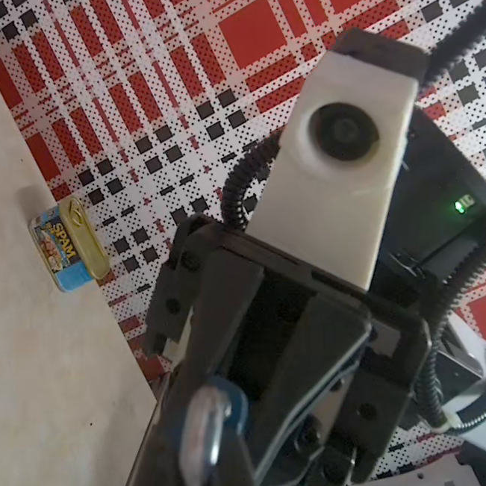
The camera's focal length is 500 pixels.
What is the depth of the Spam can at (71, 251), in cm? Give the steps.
True size ≈ 9.3 cm
Edge pixels: (52, 207), (86, 283)
Size in pixels = √((86 - 52)² + (283 - 207)²) = 83 px
Distance = focal length × true size / size in pixels = 500 × 9.3 / 83 = 56.0 cm
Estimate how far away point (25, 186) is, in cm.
63.3
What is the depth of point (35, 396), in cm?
49.2
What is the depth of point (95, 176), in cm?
74.7
